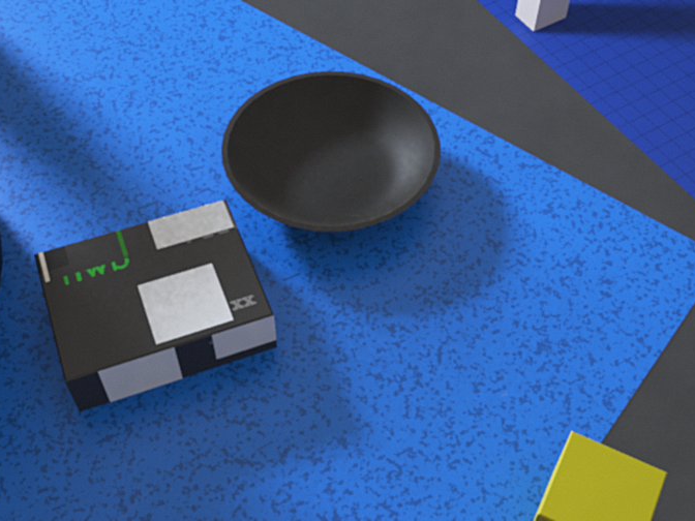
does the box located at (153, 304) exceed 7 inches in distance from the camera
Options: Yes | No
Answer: Yes
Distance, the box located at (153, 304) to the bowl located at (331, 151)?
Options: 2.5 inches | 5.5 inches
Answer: 5.5 inches
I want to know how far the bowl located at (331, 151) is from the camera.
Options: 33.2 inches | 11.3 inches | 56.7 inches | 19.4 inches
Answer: 19.4 inches
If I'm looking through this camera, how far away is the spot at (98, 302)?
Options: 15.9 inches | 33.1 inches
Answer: 15.9 inches
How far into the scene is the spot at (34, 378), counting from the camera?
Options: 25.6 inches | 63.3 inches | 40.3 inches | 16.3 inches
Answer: 16.3 inches
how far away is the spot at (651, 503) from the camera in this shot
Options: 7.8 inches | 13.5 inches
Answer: 13.5 inches
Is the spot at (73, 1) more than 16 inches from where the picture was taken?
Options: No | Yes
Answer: Yes
